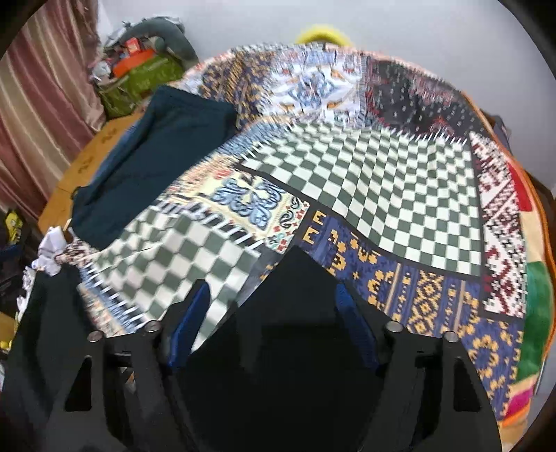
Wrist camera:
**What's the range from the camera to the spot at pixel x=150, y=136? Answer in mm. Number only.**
307

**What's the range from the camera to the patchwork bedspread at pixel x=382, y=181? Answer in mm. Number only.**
217

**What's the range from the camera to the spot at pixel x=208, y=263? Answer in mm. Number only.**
157

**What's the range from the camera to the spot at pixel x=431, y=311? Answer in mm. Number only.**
137

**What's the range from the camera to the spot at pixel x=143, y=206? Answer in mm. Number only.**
255

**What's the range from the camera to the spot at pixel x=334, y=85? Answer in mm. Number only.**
318

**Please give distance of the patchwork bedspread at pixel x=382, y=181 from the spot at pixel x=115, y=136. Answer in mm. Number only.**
742

